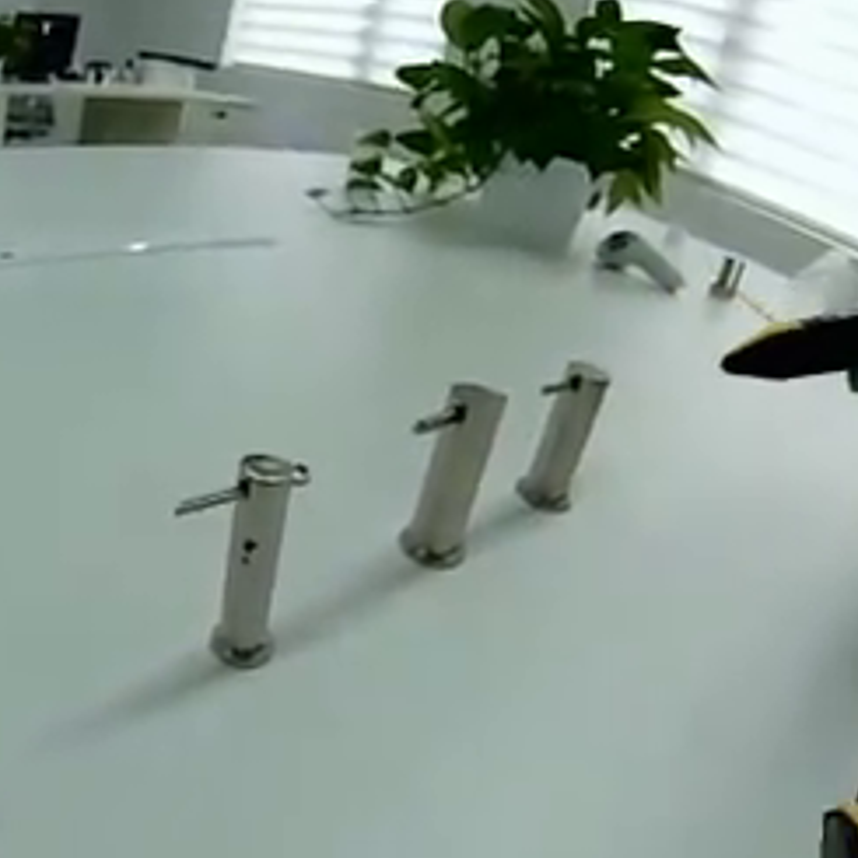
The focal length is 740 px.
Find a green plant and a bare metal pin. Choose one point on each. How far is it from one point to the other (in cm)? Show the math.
Green plant: pixel (537, 89), depth ≈ 79.4 cm
Bare metal pin: pixel (467, 421), depth ≈ 24.5 cm
Offset across the image ≈ 49.7 cm
Depth offset = 79.4 − 24.5 = 54.9 cm
Distance = √(offset across the image² + depth offset²) = √(49.7² + 54.9²) = 74.1 cm
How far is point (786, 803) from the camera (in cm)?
20.2
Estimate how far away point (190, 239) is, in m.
0.596
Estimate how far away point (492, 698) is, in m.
0.221
